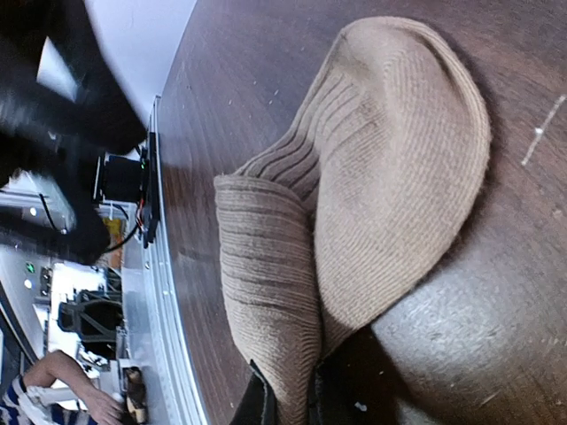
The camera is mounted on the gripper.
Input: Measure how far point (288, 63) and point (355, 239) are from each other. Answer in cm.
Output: ~9.7 cm
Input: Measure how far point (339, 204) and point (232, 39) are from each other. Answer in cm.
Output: ~18.6 cm
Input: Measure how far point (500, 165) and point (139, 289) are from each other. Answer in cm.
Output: ~48.7 cm
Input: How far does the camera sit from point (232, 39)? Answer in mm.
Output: ~203 mm
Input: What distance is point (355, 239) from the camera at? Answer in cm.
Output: ~7.6 cm
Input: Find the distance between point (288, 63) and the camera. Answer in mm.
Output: ~131 mm
